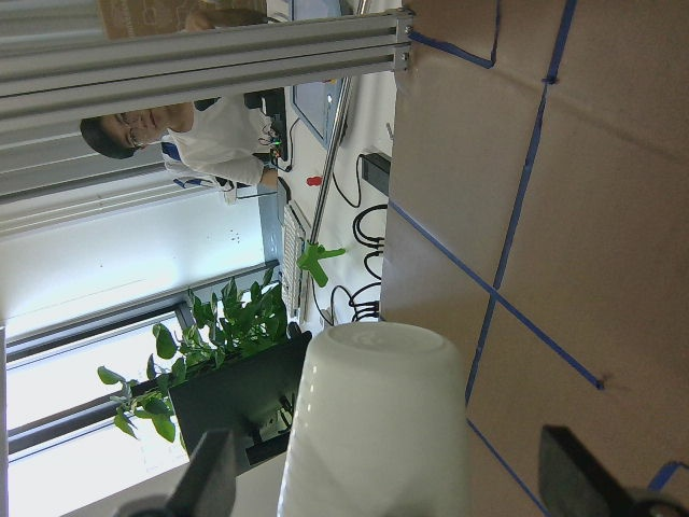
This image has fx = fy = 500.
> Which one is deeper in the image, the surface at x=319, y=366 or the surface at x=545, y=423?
the surface at x=545, y=423
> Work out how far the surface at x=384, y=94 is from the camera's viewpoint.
818 mm
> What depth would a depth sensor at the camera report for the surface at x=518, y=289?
560 mm
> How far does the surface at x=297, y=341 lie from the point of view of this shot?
1091 mm
